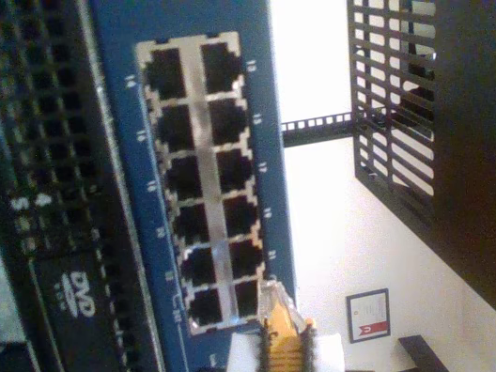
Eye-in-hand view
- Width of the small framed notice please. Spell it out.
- Thirty-one centimetres.
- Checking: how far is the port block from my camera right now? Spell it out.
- Sixteen centimetres.
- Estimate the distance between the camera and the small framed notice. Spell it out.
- Four hundred three centimetres.
